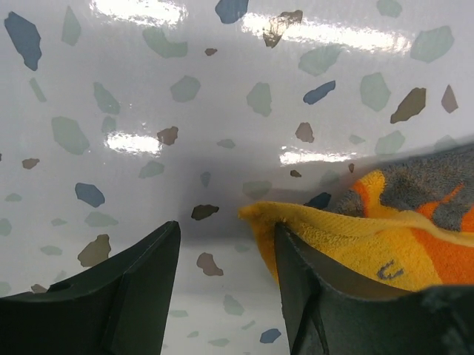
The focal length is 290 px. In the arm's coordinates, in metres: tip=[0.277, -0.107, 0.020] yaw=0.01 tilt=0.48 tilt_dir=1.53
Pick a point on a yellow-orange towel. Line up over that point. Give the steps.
Yellow-orange towel: at (401, 228)
Where the gripper would land: (226, 217)
Offset right in the picture ≈ 0.095 m
Offset up in the picture ≈ -0.004 m
Picture right, in the arm's axes = (cos(yaw), sin(yaw)) = (cos(0.01), sin(0.01)) = (1.000, 0.010)
Picture up, in the arm's axes = (-sin(yaw), cos(yaw)) = (-0.010, 1.000)
Move = offset right × picture right + offset up × picture up = 0.095 × (1.000, 0.010) + (-0.004) × (-0.010, 1.000) = (0.095, -0.003) m
Goal = tip + move = (0.277, -0.107) + (0.095, -0.003) = (0.372, -0.110) m
Distance to move = √(0.095² + (-0.003)²) = 0.095 m
Lined up before the move (within 0.02 m)? 0.095 ≥ 0.02, so no
